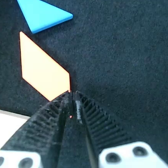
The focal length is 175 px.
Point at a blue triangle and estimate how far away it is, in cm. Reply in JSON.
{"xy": [41, 10], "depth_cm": 13.6}
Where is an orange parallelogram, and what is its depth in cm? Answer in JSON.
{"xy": [42, 69], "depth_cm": 13.8}
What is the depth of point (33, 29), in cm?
13.4
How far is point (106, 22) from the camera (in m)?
0.149
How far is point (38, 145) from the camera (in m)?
0.082
